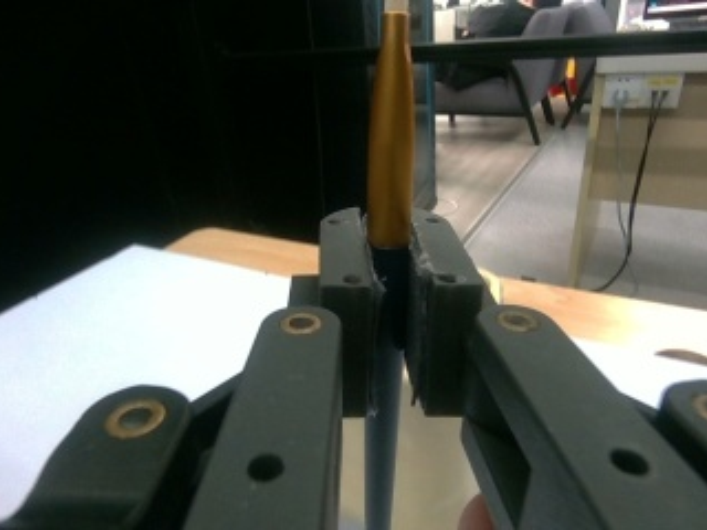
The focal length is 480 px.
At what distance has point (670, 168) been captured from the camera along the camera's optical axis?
127.4 centimetres

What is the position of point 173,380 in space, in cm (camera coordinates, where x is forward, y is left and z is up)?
(34.3, 13.0, -8.4)

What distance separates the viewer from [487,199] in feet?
7.691

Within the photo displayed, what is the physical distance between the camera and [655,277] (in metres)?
1.691

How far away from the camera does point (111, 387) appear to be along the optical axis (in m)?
0.343

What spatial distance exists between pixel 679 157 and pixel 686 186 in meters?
0.082

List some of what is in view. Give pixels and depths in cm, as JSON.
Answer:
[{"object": "slim pen", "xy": [392, 144], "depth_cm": 9.7}]

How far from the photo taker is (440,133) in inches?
138.80

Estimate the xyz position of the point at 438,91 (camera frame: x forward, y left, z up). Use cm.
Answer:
(317.6, -56.1, 114.7)

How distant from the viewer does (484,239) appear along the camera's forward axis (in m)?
1.972

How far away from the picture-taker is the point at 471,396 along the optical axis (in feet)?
0.268

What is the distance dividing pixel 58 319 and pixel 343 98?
3.519ft

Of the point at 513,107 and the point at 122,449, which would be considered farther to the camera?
the point at 513,107

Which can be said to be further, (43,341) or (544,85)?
(544,85)

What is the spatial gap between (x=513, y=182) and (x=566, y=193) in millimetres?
294

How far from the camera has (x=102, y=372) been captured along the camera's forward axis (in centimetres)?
35.9

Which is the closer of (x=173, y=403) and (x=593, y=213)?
(x=173, y=403)

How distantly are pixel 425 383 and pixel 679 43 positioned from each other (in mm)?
1024
